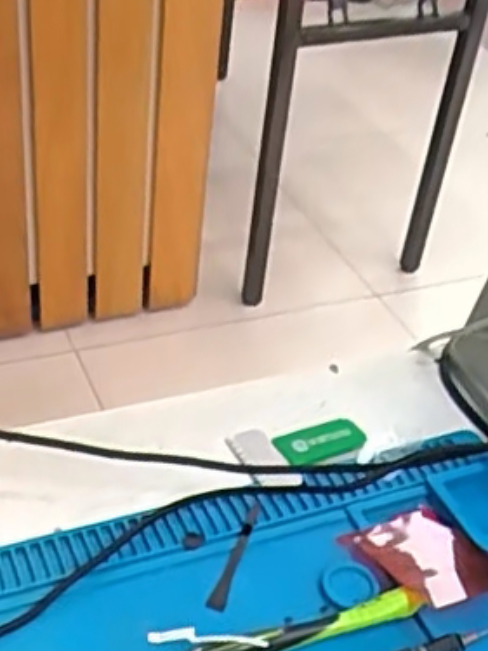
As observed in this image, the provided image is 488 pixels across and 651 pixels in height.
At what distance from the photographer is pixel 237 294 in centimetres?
186.0

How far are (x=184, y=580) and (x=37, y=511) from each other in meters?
0.077

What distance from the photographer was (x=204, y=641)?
38.5 cm

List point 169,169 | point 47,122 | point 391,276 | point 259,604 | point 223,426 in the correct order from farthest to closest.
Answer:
point 391,276 > point 169,169 > point 47,122 > point 223,426 > point 259,604

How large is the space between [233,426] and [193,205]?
125.5 centimetres

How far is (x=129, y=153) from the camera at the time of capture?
162.6cm

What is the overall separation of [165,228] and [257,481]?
1.317 meters

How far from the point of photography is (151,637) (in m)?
0.390

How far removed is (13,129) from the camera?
1533 mm

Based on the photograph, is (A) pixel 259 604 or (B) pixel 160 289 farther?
(B) pixel 160 289

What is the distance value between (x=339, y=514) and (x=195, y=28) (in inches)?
47.79

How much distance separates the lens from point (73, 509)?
43.9 cm

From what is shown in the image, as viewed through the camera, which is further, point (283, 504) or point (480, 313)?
point (480, 313)

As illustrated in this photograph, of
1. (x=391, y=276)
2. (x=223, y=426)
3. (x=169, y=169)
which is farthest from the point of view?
(x=391, y=276)

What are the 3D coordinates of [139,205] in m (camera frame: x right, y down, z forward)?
(-0.181, -0.207, 1.697)

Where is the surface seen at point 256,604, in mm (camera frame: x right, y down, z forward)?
(5, 118, 411)

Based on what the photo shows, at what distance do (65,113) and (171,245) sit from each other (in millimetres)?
349

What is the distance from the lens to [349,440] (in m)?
0.495

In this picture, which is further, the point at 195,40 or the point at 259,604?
the point at 195,40

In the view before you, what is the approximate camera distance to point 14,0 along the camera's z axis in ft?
4.416

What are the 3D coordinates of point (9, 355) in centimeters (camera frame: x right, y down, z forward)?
(-42.1, 5.3, 173.1)

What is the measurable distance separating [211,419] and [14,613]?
0.154 meters

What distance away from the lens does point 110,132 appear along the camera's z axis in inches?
62.05
